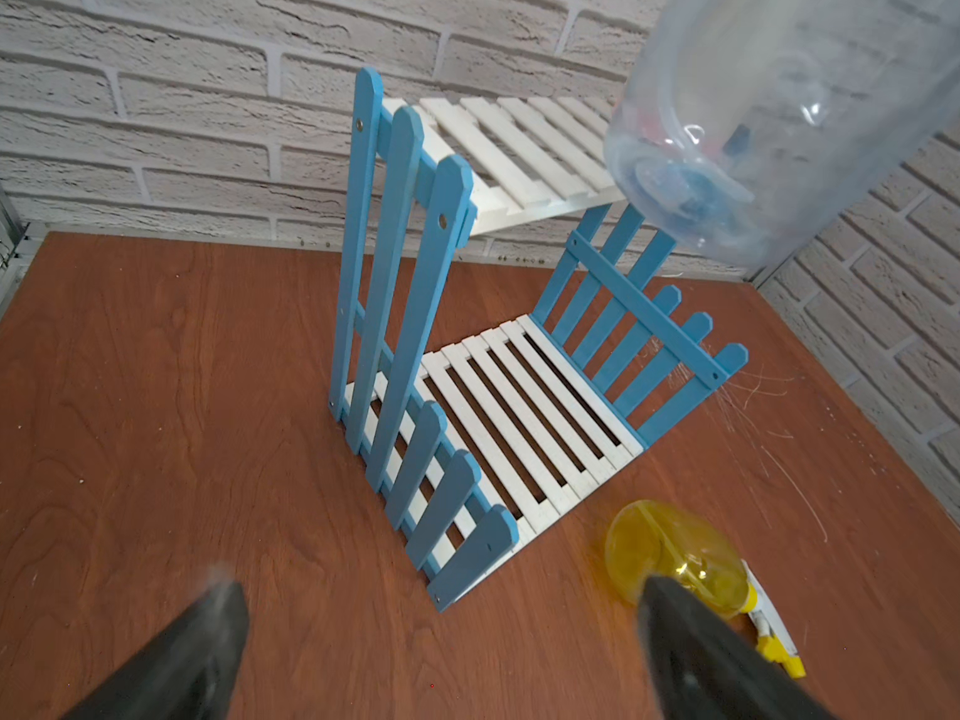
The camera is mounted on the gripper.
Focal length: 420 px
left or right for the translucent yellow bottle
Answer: Right
